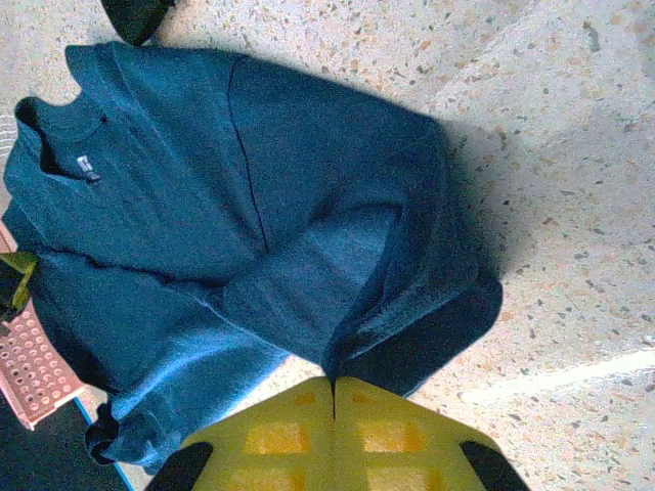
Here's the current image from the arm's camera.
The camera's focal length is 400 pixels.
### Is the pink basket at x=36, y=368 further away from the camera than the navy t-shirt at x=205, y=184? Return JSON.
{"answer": true}

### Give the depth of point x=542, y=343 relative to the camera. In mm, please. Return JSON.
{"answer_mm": 138}

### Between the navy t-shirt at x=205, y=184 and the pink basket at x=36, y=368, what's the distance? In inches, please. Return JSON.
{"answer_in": 23.2}

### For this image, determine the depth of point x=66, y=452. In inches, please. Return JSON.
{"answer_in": 31.0}

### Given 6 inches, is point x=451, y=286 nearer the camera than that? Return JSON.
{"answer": true}

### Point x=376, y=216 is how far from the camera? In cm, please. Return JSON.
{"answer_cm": 14.9}

